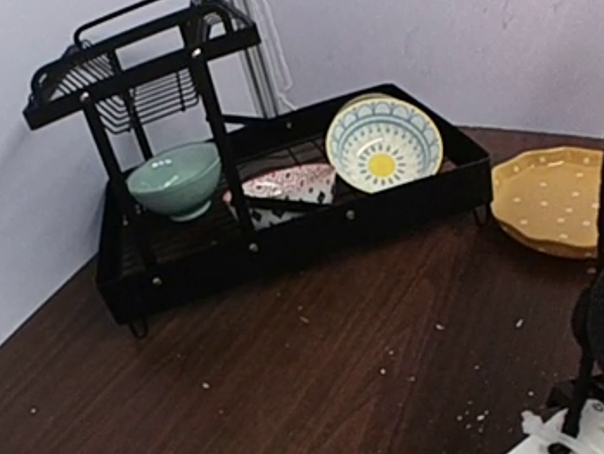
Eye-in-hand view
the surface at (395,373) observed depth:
18 inches
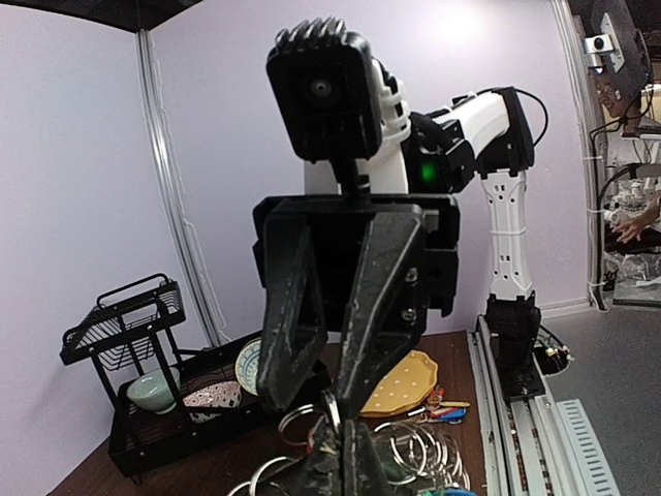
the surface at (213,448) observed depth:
20 inches
